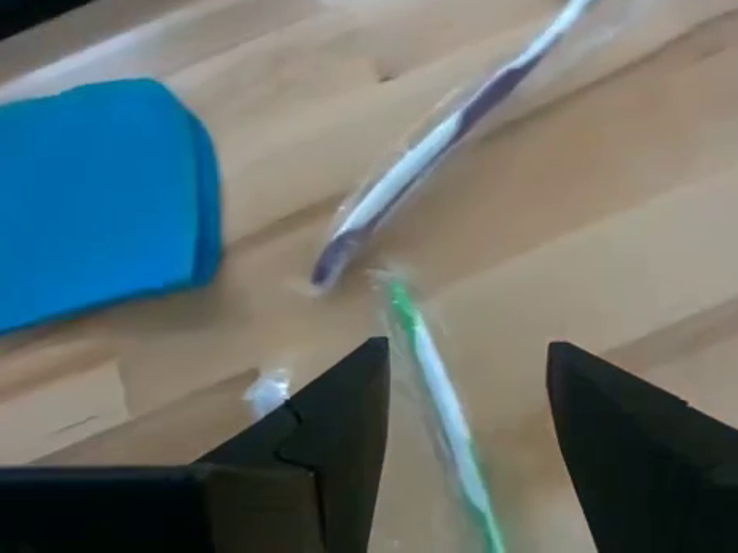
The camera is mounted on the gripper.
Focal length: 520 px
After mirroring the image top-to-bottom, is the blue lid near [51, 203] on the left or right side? left
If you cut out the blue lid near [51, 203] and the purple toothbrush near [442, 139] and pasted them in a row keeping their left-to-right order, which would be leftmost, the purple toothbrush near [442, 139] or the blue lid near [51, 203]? the blue lid
